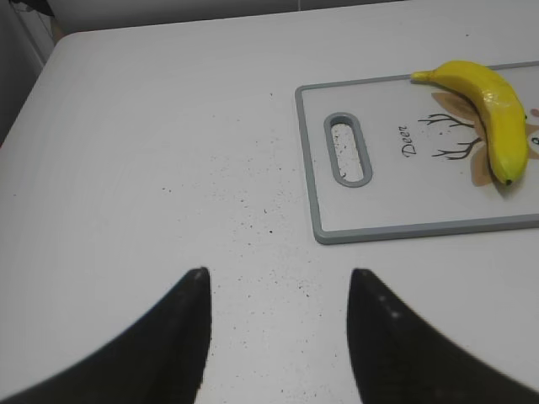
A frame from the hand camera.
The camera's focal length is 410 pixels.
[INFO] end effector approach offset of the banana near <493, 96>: 13.2 in.
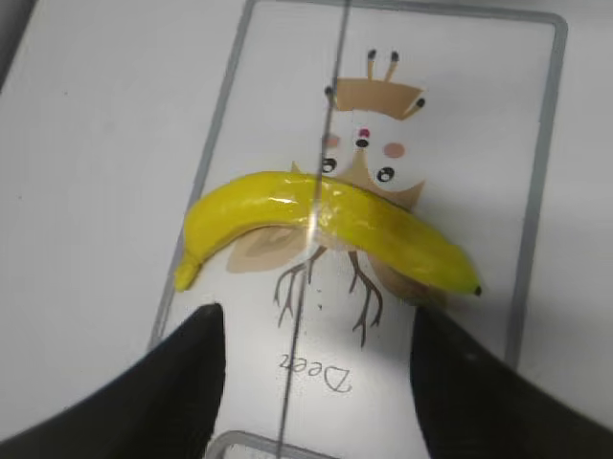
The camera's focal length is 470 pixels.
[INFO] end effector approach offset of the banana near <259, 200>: 6.4 in.
